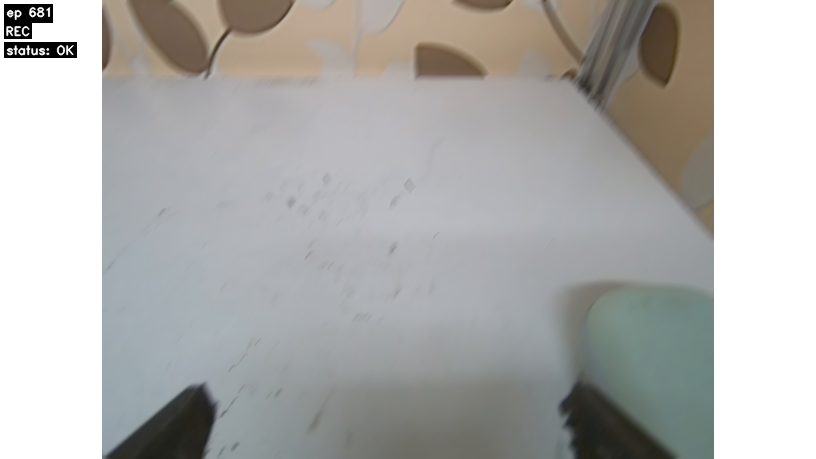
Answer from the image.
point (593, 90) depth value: 488 mm
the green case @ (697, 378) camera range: 166 mm
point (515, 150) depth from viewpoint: 355 mm
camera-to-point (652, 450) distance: 77 mm
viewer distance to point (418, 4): 420 mm
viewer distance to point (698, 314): 183 mm
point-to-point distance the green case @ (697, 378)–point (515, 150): 231 mm
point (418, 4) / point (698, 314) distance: 396 mm
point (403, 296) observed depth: 237 mm
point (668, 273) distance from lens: 264 mm
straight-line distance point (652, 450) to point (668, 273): 228 mm
